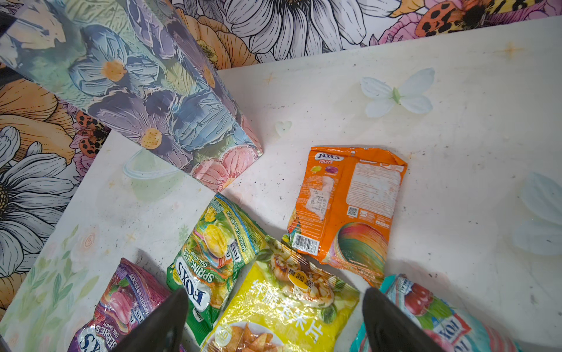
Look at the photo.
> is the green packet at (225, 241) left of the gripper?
Yes
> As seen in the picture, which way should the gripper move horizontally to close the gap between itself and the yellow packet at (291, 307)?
Right
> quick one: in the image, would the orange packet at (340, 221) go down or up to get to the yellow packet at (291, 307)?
Down
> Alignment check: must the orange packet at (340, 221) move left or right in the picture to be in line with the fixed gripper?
Left
